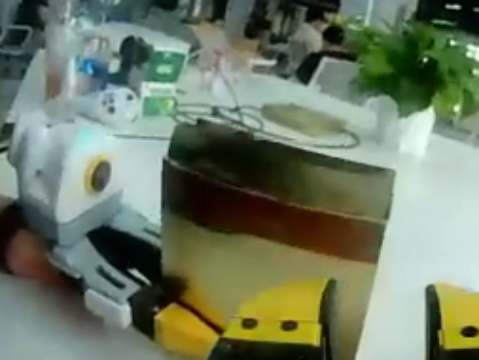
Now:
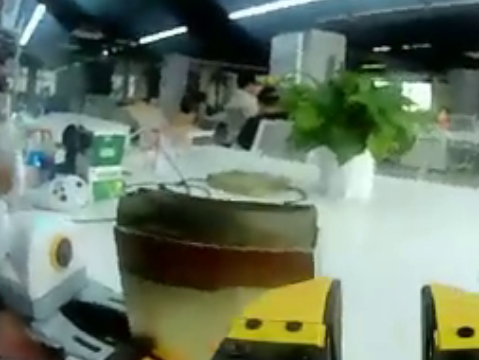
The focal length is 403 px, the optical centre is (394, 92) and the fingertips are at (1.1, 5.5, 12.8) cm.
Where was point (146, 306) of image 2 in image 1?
[182, 244]
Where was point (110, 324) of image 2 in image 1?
[140, 258]
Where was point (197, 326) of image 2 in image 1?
[235, 274]
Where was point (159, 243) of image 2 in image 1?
[205, 183]
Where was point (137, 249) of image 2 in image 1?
[180, 184]
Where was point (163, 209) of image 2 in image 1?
[216, 145]
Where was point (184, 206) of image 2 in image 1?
[239, 146]
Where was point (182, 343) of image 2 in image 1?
[215, 290]
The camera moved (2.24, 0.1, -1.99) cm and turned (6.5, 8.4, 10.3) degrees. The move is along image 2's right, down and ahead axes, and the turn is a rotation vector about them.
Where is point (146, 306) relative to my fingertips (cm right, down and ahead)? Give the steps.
Same point in image 1: (182, 244)
Lens distortion: too large to triangulate
Depth by eye ≈ 18.2 cm
Right of the camera ≈ -14.8 cm
Down from the camera ≈ 12.8 cm
Offset = (right, down, depth) - fingertips = (-14.8, 12.8, 18.2) - (1.1, 5.5, 12.8) = (-15.9, 7.3, 5.4) cm
If I closed now, would that point be between the fingertips? no
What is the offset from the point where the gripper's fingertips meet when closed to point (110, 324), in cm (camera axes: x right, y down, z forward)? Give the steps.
Same point in image 1: (140, 258)
Lens distortion: too large to triangulate
Depth by eye ≈ 20.5 cm
Right of the camera ≈ -21.0 cm
Down from the camera ≈ 17.3 cm
Offset = (right, down, depth) - fingertips = (-21.0, 17.3, 20.5) - (1.1, 5.5, 12.8) = (-22.1, 11.8, 7.7) cm
If I closed now, would that point be between the fingertips? no
